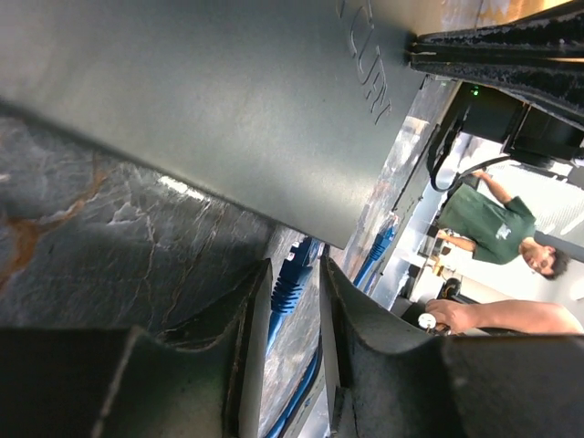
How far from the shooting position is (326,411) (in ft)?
1.60

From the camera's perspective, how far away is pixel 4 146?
0.05 m

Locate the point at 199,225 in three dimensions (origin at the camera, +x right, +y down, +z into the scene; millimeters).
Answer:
(-28, 2, 103)

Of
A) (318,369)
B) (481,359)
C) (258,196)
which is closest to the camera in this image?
(481,359)

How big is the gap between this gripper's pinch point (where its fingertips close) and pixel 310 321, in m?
0.13

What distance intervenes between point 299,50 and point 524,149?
43.2cm

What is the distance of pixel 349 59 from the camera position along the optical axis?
0.281 feet

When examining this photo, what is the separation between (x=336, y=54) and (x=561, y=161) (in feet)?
1.37

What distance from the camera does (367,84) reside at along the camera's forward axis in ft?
0.34

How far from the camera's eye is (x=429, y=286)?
108.7 cm

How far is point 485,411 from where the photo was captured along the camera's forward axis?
0.03 metres

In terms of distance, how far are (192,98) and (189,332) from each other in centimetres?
4.8

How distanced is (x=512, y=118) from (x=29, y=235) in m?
0.48

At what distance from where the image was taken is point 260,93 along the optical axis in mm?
62

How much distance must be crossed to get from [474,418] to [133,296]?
84 mm

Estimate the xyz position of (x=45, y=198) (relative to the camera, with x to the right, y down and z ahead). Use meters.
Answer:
(-0.044, -0.004, 0.062)

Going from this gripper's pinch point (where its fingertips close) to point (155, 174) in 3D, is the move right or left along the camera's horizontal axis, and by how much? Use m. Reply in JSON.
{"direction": "left", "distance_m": 0.031}

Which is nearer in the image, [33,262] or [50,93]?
[50,93]

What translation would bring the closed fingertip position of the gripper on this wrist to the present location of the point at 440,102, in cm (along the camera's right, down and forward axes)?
(14.7, -13.8, 21.3)

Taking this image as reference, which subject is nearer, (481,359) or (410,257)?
(481,359)

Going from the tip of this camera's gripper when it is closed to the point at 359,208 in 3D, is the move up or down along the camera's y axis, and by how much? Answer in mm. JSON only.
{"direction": "up", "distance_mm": 23}

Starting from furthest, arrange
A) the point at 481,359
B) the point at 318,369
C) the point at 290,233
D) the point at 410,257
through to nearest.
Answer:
the point at 410,257 → the point at 318,369 → the point at 290,233 → the point at 481,359

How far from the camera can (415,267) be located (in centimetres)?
89.5

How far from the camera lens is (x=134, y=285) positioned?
0.296 feet

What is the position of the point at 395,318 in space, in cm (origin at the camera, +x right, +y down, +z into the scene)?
(2.4, 2.4, 8.6)

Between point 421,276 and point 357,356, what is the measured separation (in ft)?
3.57

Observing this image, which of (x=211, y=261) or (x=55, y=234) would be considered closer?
(x=55, y=234)
